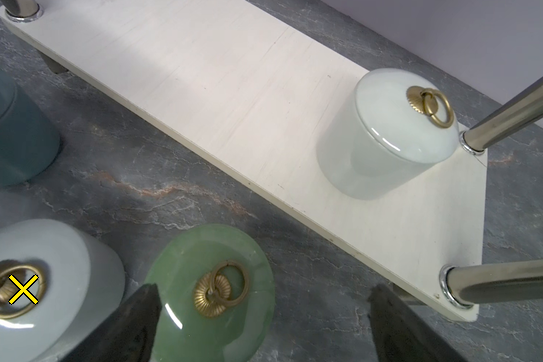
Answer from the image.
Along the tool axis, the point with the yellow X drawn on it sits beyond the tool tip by 0.026m.
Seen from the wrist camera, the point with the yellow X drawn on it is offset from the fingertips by 0.129m to the left.
